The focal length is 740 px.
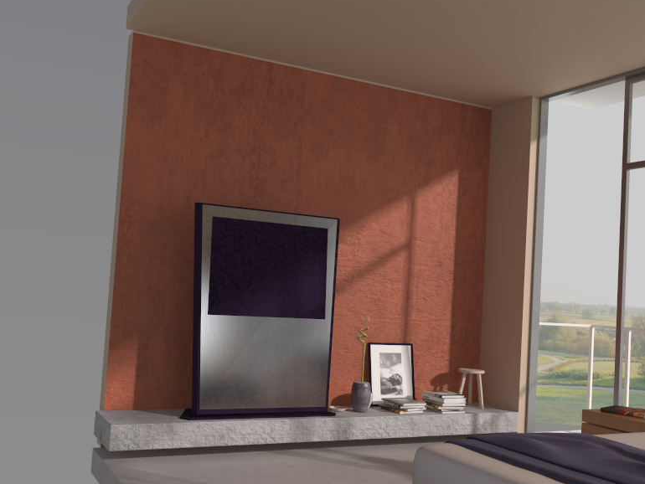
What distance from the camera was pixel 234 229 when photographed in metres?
5.66

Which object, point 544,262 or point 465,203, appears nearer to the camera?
point 465,203

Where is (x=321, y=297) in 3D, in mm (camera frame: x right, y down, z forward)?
(-9, 444, 5921)

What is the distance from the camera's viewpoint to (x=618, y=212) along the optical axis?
22.5 metres

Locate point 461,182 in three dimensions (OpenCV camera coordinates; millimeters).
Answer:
(1344, -569, 7110)

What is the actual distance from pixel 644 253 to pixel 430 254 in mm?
17674

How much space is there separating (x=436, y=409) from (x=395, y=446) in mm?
509

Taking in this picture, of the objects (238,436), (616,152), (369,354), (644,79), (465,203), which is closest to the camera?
(238,436)

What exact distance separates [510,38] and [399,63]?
104 centimetres

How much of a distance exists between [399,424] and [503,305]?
64.5 inches

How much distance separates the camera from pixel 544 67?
19.5 feet

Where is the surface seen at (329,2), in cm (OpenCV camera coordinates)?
(5, -159, 493)

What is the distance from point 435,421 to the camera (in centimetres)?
619

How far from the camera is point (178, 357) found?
5842 millimetres

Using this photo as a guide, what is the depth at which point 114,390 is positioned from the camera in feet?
18.4

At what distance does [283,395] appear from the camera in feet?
18.7

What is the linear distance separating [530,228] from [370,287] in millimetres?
1570

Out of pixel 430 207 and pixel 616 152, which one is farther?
pixel 616 152

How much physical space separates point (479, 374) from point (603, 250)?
1739cm

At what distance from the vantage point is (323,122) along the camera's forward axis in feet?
21.2

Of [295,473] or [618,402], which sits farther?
[618,402]

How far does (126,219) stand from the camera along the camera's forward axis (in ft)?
18.7

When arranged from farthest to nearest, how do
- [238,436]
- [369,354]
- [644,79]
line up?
1. [369,354]
2. [644,79]
3. [238,436]
